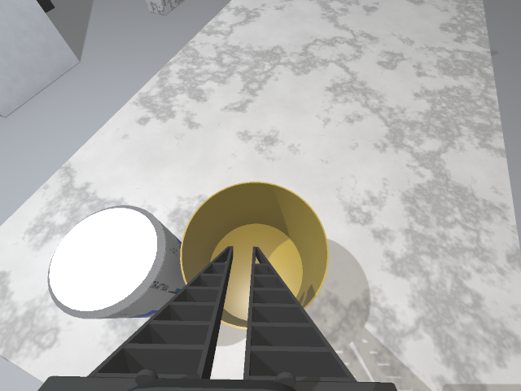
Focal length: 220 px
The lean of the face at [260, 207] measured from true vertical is 1 degree.
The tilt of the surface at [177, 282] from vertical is 0 degrees.
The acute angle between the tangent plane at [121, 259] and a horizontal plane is 0 degrees.
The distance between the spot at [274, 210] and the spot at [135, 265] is 5.1 in.
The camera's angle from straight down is 28 degrees.
